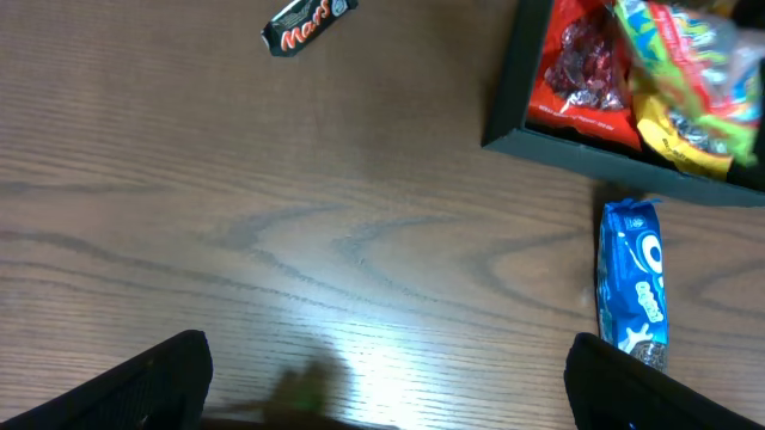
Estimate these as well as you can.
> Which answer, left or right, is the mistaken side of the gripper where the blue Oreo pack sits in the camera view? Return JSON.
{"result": "left"}
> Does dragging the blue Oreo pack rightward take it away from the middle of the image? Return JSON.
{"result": "yes"}
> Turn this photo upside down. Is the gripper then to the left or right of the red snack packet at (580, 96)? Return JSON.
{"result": "right"}
